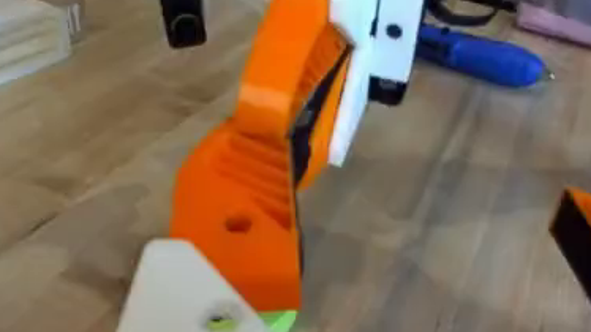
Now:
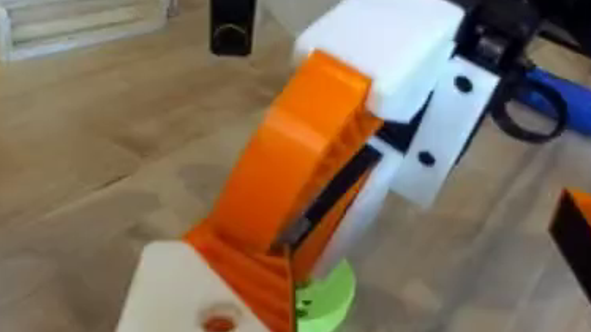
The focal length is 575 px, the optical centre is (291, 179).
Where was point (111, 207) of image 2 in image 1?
[40, 254]
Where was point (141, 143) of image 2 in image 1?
[63, 179]
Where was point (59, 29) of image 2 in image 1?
out of view
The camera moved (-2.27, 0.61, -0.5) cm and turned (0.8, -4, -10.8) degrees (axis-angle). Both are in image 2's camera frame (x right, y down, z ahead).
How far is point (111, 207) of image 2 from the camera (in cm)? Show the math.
Same point in image 1: (40, 254)
Lens distortion: small
Corrected for the turn = (40, 254) rotated by (-0.8, 4, 10.8) degrees = (76, 217)
Shift in x = 76 - 111 = -35 px
Pixels from centre = 76 - 291 = -215 px
Depth = (focal length · move right - pixels from centre · move ahead) / shift = (575 · (-2.27) - (-215) · (-0.5)) / (-35) = (-1305.25 - 107.5) / (-35) = -1412.75 / (-35) = 40.4 cm
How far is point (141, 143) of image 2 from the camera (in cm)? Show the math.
Same point in image 1: (63, 179)
Lens distortion: small
Corrected for the turn = (63, 179) rotated by (-0.8, 4, 10.8) degrees = (111, 149)
Shift in x = 111 - 141 = -30 px
Pixels from centre = 111 - 291 = -180 px
Depth = (focal length · move right - pixels from centre · move ahead) / shift = (575 · (-2.27) - (-180) · (-0.5)) / (-30) = (-1305.25 - 90) / (-30) = -1395.25 / (-30) = 46.5 cm
